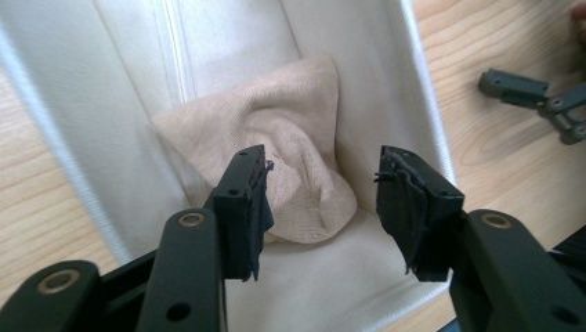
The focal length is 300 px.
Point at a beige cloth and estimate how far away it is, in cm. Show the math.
Position in the image: (275, 112)
Edge pixels: (240, 84), (299, 241)
Apparent span = √((299 − 240)² + (241 − 84)²) = 168 px
Real span ≈ 8.1 cm
Distance from the camera = focal length × real span / apparent span = 300 × 8.1 / 168 = 14.5 cm
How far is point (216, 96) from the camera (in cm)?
13.5
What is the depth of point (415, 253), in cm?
8.1
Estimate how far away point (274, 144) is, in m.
0.146
